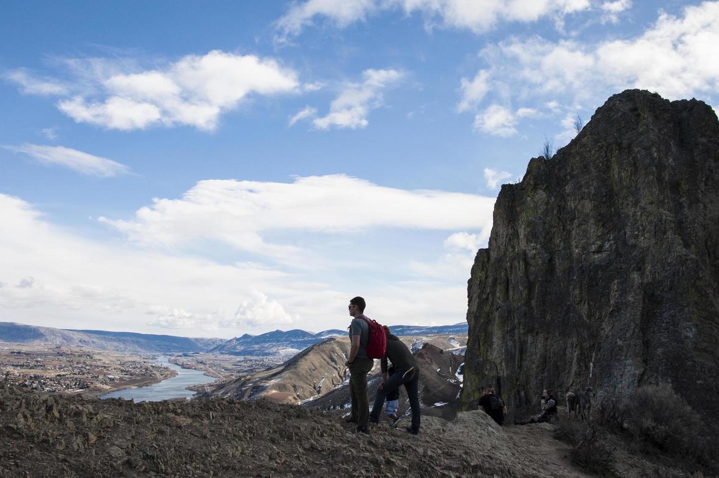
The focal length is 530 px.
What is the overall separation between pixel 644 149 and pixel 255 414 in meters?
29.3

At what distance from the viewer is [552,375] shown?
33828 mm

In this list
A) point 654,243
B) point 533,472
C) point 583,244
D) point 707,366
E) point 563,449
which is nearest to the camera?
point 533,472

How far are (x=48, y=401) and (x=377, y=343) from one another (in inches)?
192

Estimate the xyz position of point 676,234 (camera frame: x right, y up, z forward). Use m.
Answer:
(16.70, 0.24, 27.46)

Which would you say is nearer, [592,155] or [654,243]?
[654,243]

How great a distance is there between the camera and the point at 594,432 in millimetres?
12748

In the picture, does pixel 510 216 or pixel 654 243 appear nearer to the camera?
pixel 654 243

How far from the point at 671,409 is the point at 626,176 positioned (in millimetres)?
17472

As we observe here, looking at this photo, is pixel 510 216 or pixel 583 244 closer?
pixel 583 244

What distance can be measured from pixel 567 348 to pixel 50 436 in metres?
32.1

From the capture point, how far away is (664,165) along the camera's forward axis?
29782 mm

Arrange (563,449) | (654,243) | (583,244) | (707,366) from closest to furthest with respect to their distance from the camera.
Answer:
(563,449) < (707,366) < (654,243) < (583,244)

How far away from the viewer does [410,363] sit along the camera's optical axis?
9977 millimetres

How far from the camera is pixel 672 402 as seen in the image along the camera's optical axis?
703 inches

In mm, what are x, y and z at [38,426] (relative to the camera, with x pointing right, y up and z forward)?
(-3507, -2047, 5999)

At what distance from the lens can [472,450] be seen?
10.3 m

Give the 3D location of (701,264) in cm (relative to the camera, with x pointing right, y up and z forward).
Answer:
(1724, -130, 2628)

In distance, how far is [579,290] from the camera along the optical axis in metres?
32.9

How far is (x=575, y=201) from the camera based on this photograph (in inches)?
1365

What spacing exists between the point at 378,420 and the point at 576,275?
89.0 feet

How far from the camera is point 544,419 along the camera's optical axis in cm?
1810

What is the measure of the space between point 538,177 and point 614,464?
97.0ft
